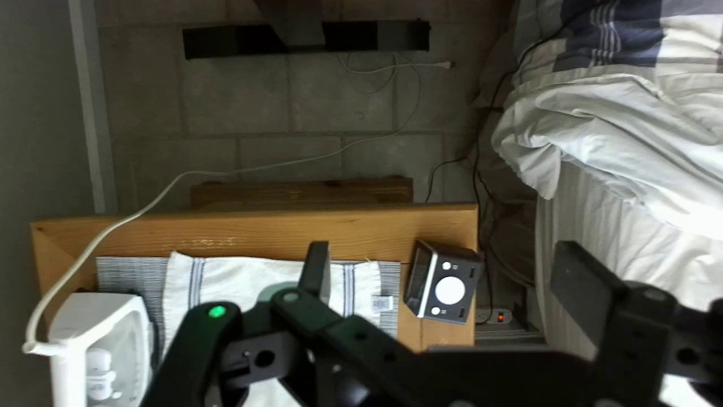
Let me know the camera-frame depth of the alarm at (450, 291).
That's 56.2 centimeters.
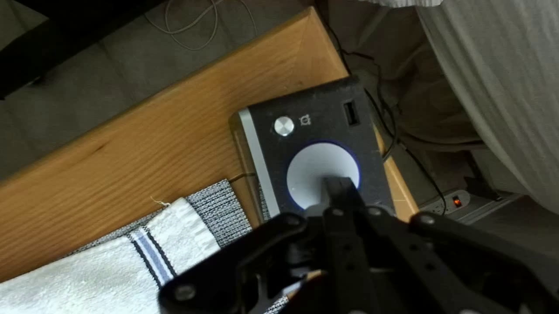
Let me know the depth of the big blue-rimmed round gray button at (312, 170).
That's 17.0 centimeters.
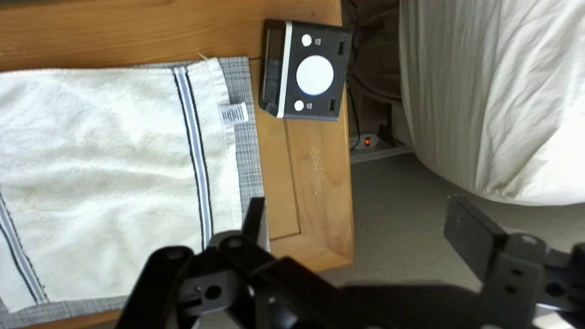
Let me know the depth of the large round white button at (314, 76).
That's 34.2 centimeters.
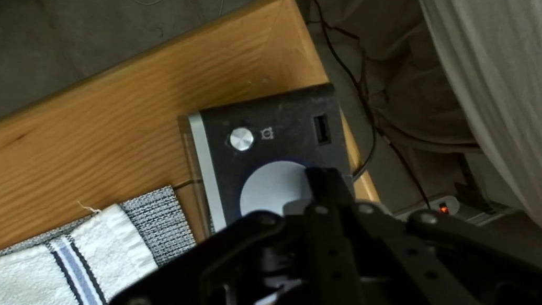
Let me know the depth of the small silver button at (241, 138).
That's 16.9 centimeters.
